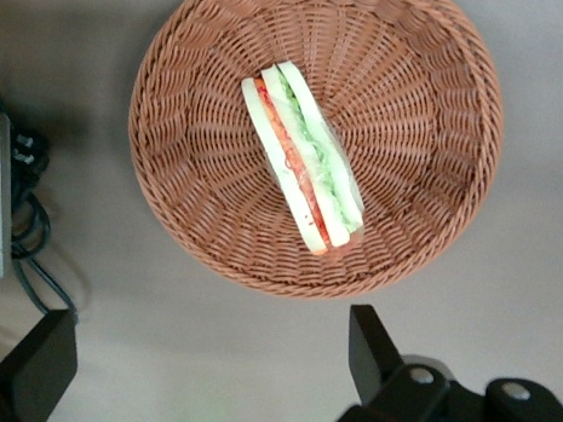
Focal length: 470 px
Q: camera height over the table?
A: Roughly 40.2 centimeters
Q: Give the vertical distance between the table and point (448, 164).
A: Roughly 2.9 centimeters
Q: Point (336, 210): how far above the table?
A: Roughly 11.8 centimeters
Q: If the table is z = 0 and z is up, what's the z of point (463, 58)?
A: Roughly 5.2 centimeters
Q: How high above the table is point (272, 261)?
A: Roughly 3.4 centimeters
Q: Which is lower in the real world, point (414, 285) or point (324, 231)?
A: Point (414, 285)
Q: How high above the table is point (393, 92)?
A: Roughly 1.6 centimeters
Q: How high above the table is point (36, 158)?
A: Roughly 2.3 centimeters
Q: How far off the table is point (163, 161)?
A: Roughly 3.9 centimeters
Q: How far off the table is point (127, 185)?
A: Roughly 0.0 centimeters
